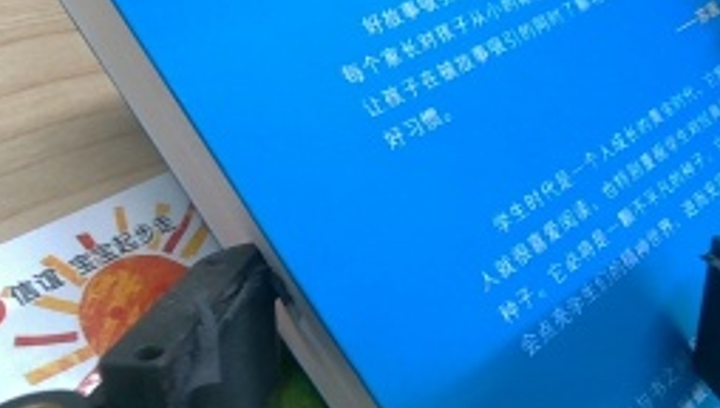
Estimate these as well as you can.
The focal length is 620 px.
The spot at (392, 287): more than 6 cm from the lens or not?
yes
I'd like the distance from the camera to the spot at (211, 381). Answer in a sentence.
Looking through the camera, the spot at (211, 381) is about 7.2 cm away.
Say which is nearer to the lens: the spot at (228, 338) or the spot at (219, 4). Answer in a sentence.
From the camera's viewpoint, the closer of the spot at (228, 338) and the spot at (219, 4) is the spot at (228, 338).
